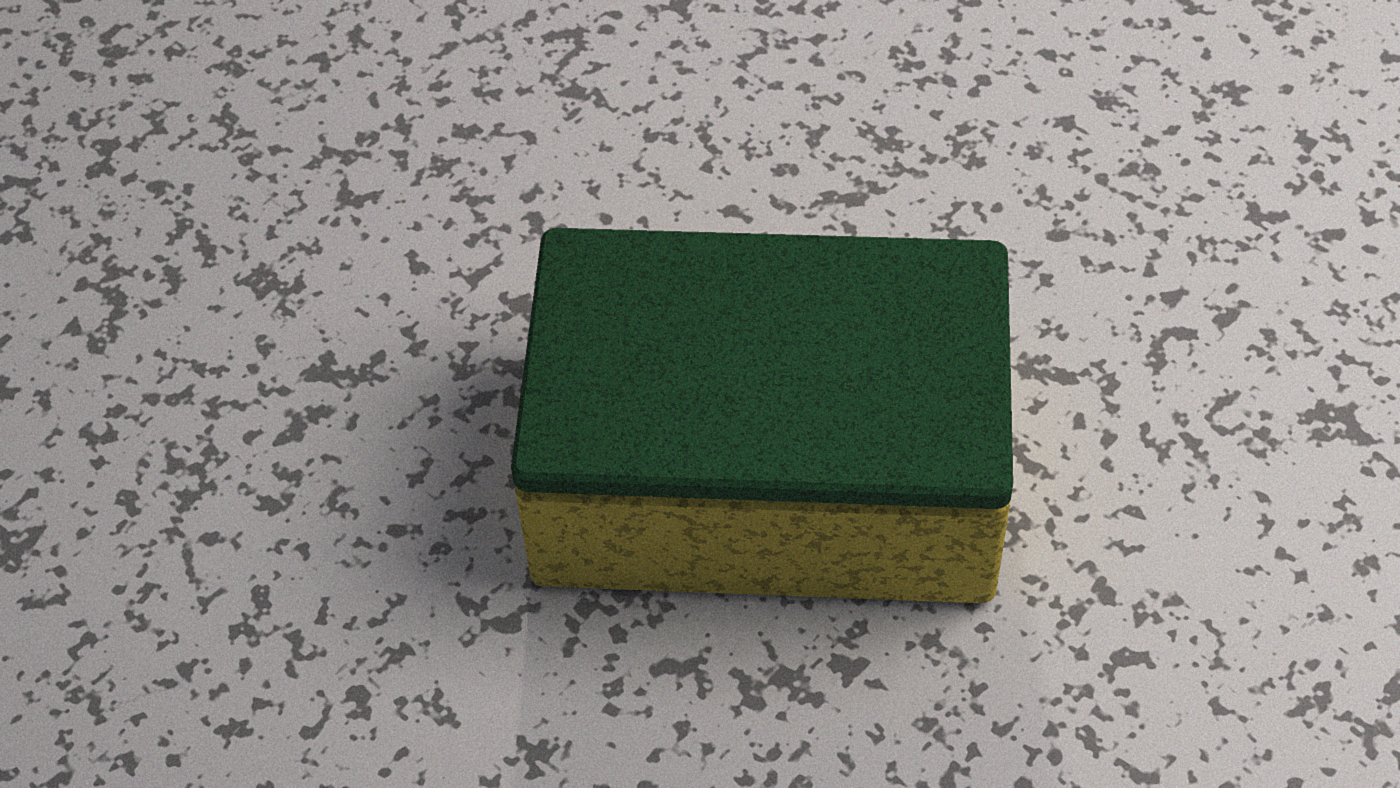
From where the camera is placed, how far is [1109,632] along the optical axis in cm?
41.6

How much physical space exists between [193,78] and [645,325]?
0.499 ft

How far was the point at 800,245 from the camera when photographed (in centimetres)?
42.0

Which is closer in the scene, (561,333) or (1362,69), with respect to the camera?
(561,333)

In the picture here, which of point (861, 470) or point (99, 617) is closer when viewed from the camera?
point (861, 470)

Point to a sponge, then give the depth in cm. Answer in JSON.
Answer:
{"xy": [767, 415], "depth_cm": 39.8}

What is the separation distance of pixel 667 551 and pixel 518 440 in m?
0.036

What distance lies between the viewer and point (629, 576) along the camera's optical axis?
418 millimetres

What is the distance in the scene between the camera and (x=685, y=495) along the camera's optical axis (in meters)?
0.394

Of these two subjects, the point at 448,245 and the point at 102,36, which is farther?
the point at 102,36

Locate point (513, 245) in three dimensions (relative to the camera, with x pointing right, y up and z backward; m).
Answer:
(-0.040, 0.031, -0.474)

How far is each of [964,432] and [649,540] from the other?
61 mm

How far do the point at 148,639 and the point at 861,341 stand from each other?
14.5 cm

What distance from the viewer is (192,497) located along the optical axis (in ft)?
1.442

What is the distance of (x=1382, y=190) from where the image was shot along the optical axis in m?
0.476

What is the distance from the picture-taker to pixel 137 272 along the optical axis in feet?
1.551

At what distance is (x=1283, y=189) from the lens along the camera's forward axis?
477 mm

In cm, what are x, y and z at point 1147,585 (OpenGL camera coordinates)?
(8.4, -3.6, -42.2)
